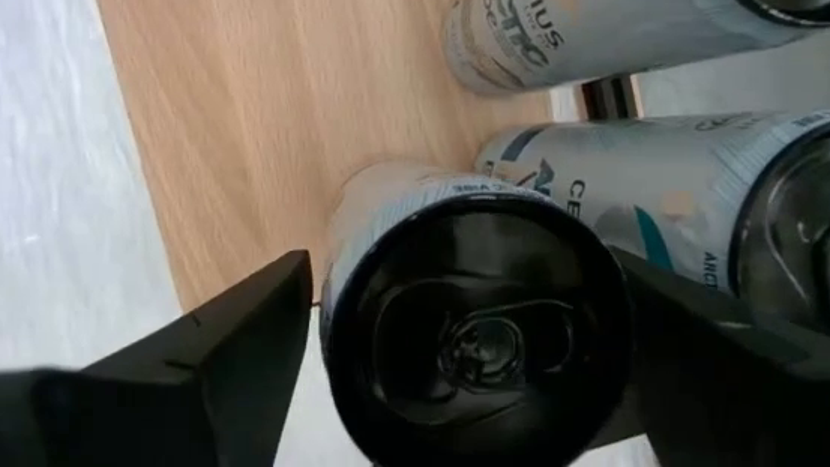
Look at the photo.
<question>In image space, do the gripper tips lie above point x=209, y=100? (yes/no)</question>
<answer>no</answer>
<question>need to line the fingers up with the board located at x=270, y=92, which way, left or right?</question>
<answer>left</answer>
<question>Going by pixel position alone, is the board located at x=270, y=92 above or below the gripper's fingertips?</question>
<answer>above</answer>
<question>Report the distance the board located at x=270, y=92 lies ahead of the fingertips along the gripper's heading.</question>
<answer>128 millimeters</answer>
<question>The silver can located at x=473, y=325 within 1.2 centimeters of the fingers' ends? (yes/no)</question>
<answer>no</answer>
